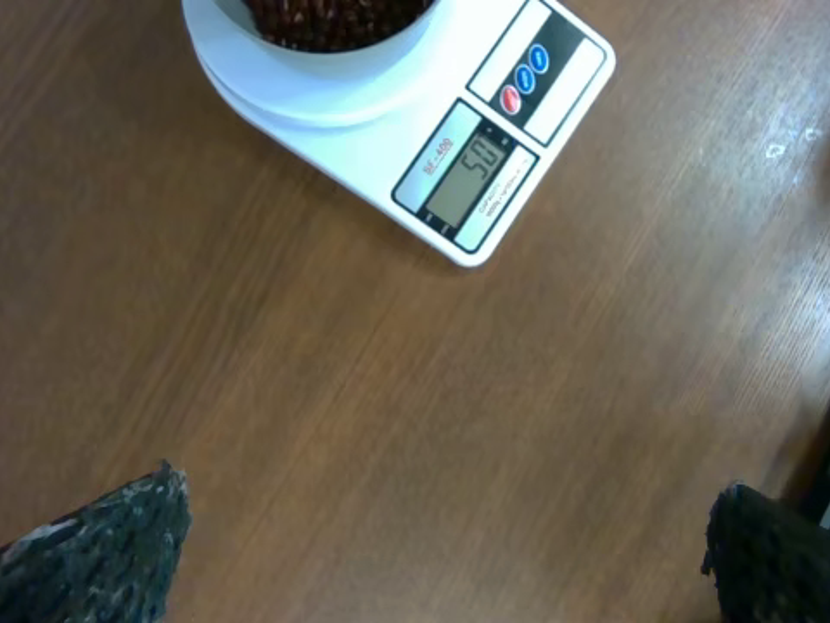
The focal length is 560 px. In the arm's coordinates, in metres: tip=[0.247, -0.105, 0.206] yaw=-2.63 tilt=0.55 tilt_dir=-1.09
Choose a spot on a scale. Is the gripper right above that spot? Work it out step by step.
Scale: at (434, 115)
Spot straight below the gripper: (447, 409)
Error right in the image: about -0.008 m
Error up in the image: about 0.159 m
Image right, in the arm's axes = (cos(yaw), sin(yaw)) = (cos(-2.63), sin(-2.63)) = (-0.872, -0.490)
Image up, in the arm's axes = (-sin(yaw), cos(yaw)) = (0.490, -0.872)
Move = error right * image right + error up * image up = -0.008 * (-0.872, -0.490) + 0.159 * (0.490, -0.872) = (0.085, -0.135) m
Goal = tip + move = (0.247, -0.105) + (0.085, -0.135) = (0.332, -0.240) m
Length of the move = sqrt(0.085^2 + (-0.135)^2) = 0.160 m
Lined up (within 0.02 m)? 0.160 >= 0.02, so no
